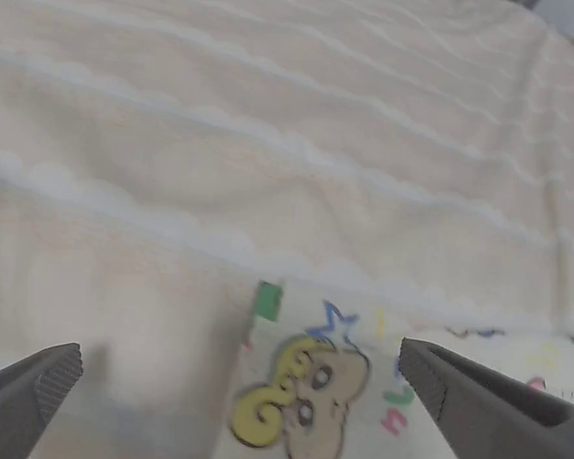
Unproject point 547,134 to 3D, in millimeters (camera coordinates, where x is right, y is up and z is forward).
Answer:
(340, 109, 372)

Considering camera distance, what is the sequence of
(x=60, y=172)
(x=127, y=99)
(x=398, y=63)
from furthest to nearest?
(x=398, y=63), (x=127, y=99), (x=60, y=172)

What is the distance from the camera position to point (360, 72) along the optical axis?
0.912 feet

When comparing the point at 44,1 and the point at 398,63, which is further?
the point at 398,63

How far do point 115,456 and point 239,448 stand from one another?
0.048 meters

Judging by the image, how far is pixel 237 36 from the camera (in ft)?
0.781

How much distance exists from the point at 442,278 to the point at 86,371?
7.24 inches

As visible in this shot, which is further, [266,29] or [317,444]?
[266,29]

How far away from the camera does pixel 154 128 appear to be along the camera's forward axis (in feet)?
0.537

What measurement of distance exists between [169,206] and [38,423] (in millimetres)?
102

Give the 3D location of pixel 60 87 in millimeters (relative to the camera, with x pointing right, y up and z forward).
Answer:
(-125, 77, 151)

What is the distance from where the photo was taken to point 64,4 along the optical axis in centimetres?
18.6

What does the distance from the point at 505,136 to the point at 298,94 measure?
0.821ft

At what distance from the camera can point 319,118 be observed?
22.0 cm

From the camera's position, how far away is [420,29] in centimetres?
41.8

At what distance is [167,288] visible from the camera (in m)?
0.130

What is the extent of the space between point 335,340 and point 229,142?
4.61 inches

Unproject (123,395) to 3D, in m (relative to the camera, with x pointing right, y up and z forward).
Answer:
(-0.055, -0.060, 0.106)

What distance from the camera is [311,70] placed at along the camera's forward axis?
0.819ft

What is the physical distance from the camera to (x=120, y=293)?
121 mm

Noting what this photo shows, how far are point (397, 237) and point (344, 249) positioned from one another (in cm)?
3.9

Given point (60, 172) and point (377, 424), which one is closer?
point (377, 424)

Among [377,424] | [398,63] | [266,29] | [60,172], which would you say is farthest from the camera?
[398,63]
